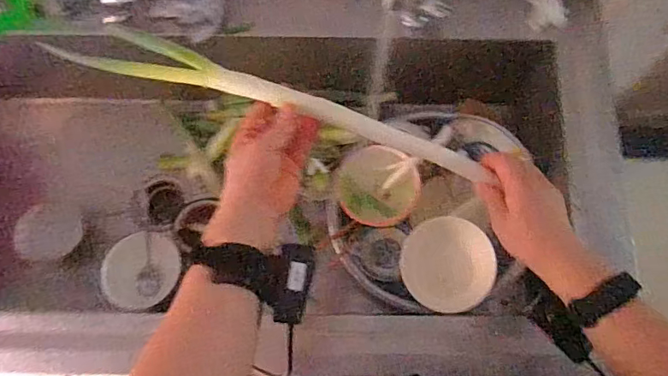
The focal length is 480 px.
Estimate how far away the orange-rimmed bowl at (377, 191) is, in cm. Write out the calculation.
Endpoints: (333, 186), (421, 186)
Actual size: about 14.5 cm
Size in pixels = 421 - 333 = 88 px
Distance from the camera = focal length * actual size / size in pixels = 480 * 14.5 / 88 = 79.1 cm
